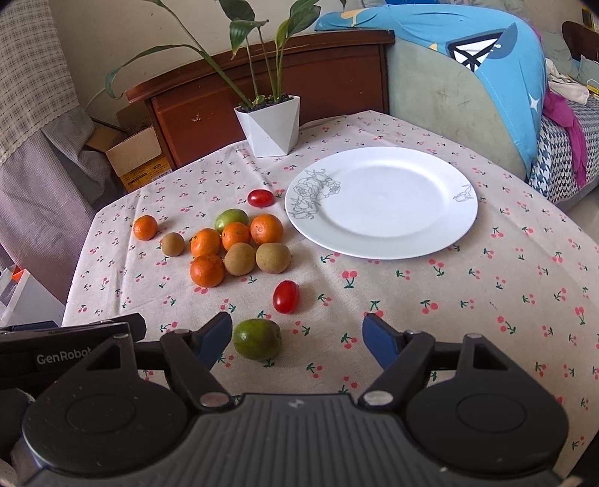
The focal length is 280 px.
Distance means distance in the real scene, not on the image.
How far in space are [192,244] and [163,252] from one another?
6.0 cm

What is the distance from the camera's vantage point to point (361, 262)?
0.752ft

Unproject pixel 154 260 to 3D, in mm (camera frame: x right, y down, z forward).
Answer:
(-155, 10, 281)

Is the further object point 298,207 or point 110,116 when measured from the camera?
point 110,116

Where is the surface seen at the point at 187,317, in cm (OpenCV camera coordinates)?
(-9.1, 5.5, 21.9)

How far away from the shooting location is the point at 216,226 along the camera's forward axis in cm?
28.1

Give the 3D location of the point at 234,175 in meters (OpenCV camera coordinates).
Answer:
(-0.090, -0.114, 0.398)

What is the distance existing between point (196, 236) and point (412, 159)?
268mm

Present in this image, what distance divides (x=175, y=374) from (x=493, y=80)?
1.499 ft

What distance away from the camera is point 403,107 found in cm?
48.3

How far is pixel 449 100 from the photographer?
0.366m

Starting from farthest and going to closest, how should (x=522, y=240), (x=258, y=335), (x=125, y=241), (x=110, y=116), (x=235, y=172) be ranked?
(x=110, y=116) → (x=235, y=172) → (x=125, y=241) → (x=522, y=240) → (x=258, y=335)

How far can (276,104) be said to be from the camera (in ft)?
1.207

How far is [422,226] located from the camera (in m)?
0.239

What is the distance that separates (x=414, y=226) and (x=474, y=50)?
1.006ft

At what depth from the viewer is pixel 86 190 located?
46.0cm

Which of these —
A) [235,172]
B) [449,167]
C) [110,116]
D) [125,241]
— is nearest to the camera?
[449,167]

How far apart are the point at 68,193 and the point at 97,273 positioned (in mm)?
284

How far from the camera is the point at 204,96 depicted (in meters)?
0.389

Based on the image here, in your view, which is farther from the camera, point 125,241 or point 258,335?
point 125,241

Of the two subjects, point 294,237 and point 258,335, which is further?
point 294,237

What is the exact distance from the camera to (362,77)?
45.5 cm

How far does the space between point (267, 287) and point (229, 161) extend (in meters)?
0.290
